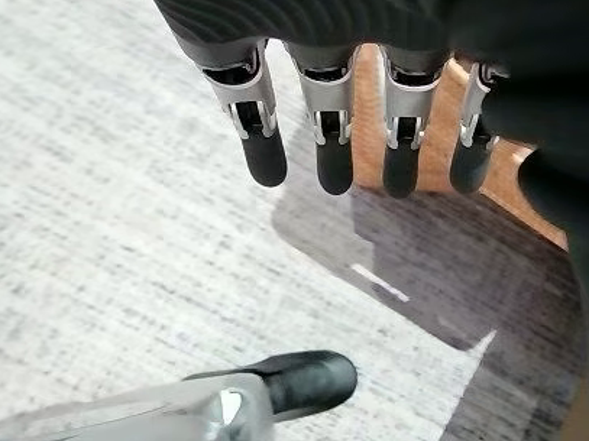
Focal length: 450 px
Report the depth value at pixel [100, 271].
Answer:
~48.1 centimetres
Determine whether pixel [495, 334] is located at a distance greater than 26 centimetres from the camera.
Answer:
Yep
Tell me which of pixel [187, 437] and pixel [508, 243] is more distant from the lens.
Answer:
Pixel [508, 243]
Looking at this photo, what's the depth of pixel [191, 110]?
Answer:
~53.3 centimetres
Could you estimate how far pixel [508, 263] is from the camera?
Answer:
~51.3 centimetres
